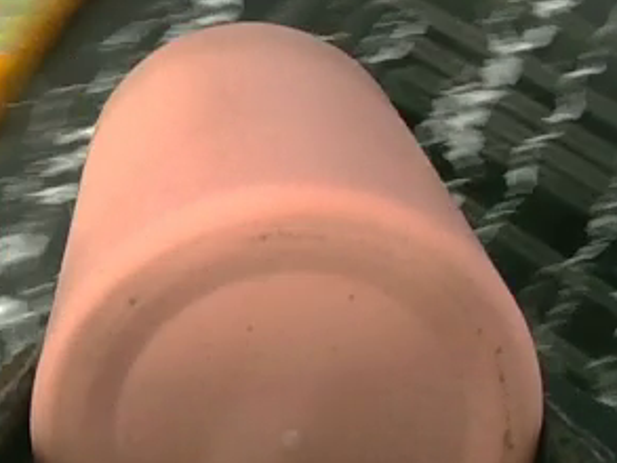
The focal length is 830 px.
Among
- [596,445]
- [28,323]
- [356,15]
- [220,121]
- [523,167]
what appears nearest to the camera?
[596,445]

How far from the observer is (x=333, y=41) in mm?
436

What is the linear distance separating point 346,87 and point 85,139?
349mm

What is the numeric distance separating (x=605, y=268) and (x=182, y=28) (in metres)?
0.260

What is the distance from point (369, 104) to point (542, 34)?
0.937 ft

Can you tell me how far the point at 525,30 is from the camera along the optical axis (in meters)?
0.408

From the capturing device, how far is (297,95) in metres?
0.137

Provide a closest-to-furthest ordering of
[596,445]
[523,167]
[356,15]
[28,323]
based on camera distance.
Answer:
[596,445]
[523,167]
[356,15]
[28,323]

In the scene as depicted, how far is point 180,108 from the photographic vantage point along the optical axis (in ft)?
0.453

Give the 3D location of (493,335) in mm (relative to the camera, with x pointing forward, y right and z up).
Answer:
(101, 23, -13)

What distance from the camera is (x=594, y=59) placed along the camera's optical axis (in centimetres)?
39.6

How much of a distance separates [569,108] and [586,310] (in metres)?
0.096

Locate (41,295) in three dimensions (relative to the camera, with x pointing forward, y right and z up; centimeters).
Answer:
(46.7, -15.3, -3.7)

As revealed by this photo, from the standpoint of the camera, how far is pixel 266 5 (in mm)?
452

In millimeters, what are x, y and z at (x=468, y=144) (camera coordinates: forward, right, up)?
(408, 78, 43)

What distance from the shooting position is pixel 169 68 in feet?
0.558

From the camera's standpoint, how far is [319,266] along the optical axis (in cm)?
9.7

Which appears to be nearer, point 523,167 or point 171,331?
point 171,331

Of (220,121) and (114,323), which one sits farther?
(220,121)

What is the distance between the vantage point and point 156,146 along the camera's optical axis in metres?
0.125

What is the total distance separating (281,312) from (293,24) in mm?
367

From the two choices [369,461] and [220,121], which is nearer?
[369,461]
